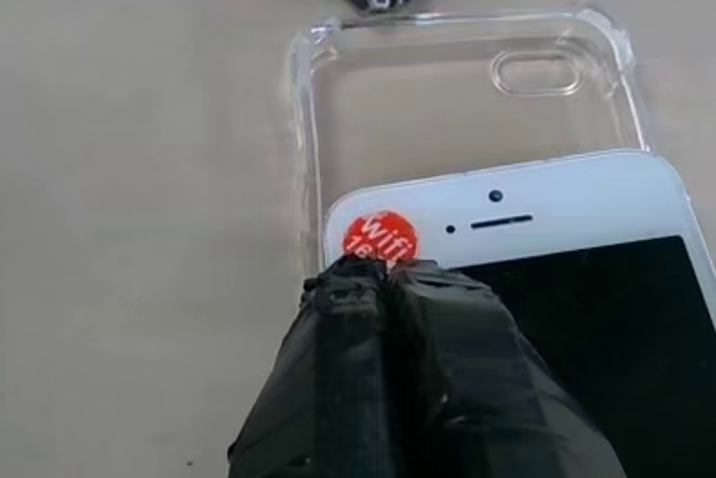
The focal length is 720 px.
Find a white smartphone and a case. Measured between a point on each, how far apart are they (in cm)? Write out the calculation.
White smartphone: at (586, 244), depth ≈ 11.1 cm
Case: at (417, 95), depth ≈ 13.0 cm
Offset across the image ≈ 3.6 cm
Depth offset = 13.0 - 11.1 = 1.9 cm
Distance = sqrt(offset across the image^2 + depth offset^2) = sqrt(3.6^2 + 1.9^2) = 4.1 cm
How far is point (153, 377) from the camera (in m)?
0.113
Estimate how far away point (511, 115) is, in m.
0.129
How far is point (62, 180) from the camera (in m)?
0.126
